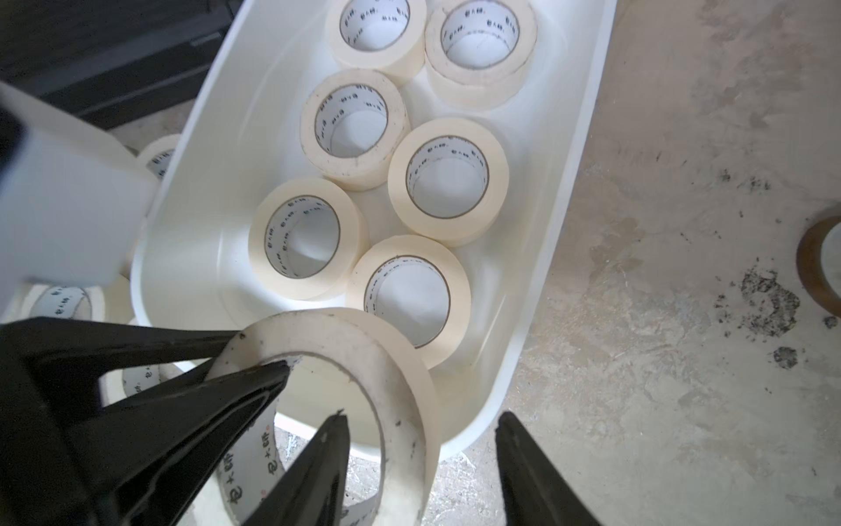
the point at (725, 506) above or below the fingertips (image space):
Below.
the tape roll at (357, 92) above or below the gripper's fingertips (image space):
Above.
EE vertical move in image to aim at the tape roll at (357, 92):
Up.
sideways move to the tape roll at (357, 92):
Left 70 mm.
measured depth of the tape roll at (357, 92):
324 mm.
